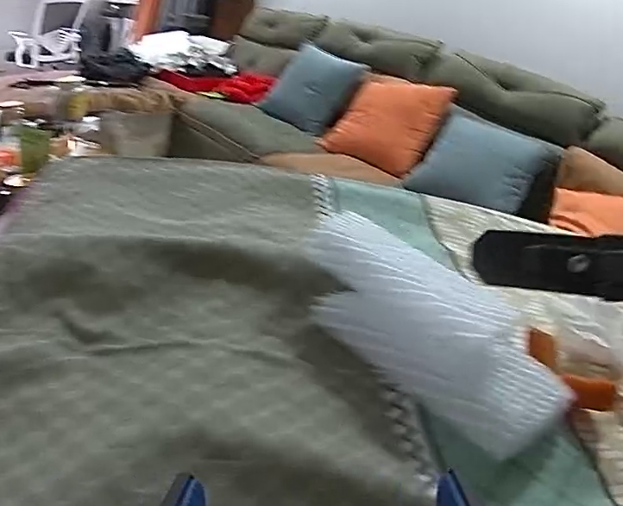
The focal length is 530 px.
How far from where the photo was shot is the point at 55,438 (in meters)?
0.153

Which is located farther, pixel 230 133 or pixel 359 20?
pixel 359 20

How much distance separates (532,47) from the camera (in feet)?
6.050

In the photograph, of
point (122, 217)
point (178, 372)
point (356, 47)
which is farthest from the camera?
point (356, 47)

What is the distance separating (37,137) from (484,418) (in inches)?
43.27

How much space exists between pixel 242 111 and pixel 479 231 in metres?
1.870

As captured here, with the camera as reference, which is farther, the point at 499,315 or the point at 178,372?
the point at 499,315

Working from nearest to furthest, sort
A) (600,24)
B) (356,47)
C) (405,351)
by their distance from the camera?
1. (405,351)
2. (600,24)
3. (356,47)

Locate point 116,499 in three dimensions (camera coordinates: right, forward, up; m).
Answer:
(-0.060, 0.139, -0.071)

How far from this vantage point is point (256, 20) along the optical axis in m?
2.826

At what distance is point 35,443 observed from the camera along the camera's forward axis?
14.9 cm

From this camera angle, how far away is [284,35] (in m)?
2.597

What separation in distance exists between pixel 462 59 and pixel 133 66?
5.192 ft

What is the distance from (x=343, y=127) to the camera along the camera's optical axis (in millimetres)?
1968

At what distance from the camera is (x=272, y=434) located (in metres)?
0.177

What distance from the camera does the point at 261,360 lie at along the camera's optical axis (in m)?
0.217

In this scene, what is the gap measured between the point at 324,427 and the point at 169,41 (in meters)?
2.921

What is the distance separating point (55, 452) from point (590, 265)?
173mm

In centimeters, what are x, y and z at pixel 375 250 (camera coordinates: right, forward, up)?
(3.2, 26.4, 0.2)

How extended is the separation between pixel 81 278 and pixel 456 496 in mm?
201

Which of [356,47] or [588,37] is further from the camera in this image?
[356,47]

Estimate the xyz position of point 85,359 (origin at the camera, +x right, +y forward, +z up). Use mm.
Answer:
(-91, 198, -40)

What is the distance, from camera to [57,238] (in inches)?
9.96
